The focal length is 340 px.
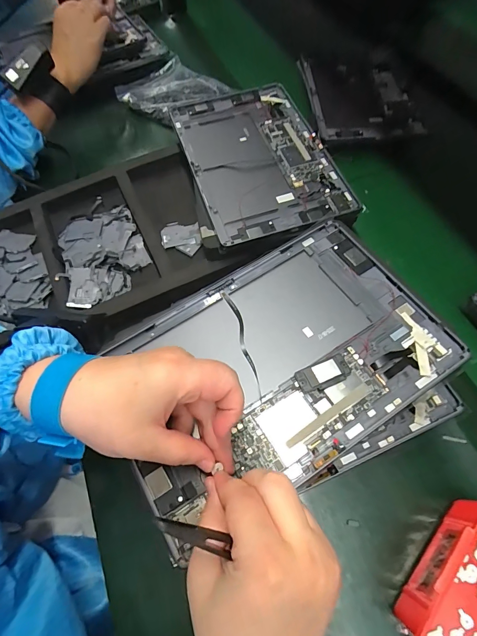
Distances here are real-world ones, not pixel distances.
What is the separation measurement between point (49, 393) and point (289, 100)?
472 mm

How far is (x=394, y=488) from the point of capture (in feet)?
1.03

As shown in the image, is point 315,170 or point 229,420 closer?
point 229,420

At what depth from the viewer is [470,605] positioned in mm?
268

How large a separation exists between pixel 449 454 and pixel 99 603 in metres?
0.35

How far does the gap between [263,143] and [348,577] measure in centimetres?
46.6

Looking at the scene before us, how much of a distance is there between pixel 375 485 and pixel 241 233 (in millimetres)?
282

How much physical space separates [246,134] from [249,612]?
1.561 ft

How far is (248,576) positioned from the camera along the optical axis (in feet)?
0.52

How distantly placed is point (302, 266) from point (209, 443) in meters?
0.17

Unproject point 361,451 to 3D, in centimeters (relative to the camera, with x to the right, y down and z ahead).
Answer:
(10.2, 11.1, 28.5)

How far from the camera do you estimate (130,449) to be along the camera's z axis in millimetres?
200

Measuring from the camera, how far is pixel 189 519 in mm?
228

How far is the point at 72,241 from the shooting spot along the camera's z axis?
0.43 metres

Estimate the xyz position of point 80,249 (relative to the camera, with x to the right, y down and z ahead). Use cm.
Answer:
(-19.1, -8.3, 41.5)

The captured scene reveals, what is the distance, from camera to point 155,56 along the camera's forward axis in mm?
599

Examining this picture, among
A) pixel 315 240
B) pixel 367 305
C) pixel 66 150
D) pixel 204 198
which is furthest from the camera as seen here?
pixel 66 150

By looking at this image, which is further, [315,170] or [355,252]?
[315,170]

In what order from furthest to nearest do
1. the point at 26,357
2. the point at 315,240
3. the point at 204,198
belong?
the point at 204,198, the point at 315,240, the point at 26,357

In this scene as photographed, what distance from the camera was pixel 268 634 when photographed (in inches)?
6.09

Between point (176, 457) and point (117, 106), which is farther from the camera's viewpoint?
point (117, 106)

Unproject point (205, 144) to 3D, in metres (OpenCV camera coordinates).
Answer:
(-0.043, -0.221, 0.439)

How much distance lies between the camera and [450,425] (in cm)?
33.0
